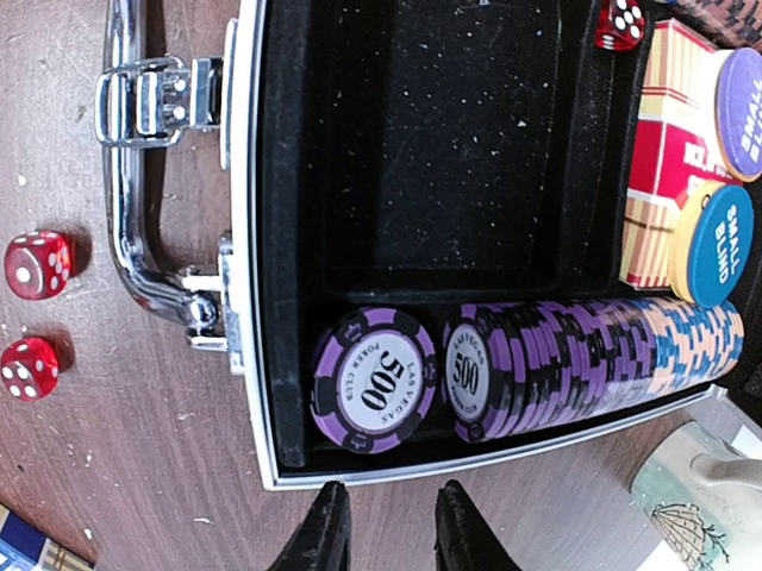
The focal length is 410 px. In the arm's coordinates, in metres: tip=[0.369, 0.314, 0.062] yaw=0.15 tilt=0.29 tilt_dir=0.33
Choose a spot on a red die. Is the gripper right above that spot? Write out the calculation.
Red die: pixel (38, 258)
Where the gripper would land: (377, 457)
Gap right in the image ~ -0.086 m
Gap up in the image ~ 0.064 m
Image right, in the arm's axes = (cos(yaw), sin(yaw)) = (cos(0.15), sin(0.15)) = (0.989, 0.149)
Image up, in the arm's axes = (-sin(yaw), cos(yaw)) = (-0.149, 0.989)
Move = gap right * image right + gap up * image up = -0.086 * (0.989, 0.149) + 0.064 * (-0.149, 0.989) = (-0.095, 0.050) m
New position = tip + move = (0.369, 0.314) + (-0.095, 0.050) = (0.274, 0.364) m
Distance to move = sqrt((-0.095)**2 + 0.050**2) = 0.107 m
Lined up (within 0.02 m)? 0.107 >= 0.02, so no
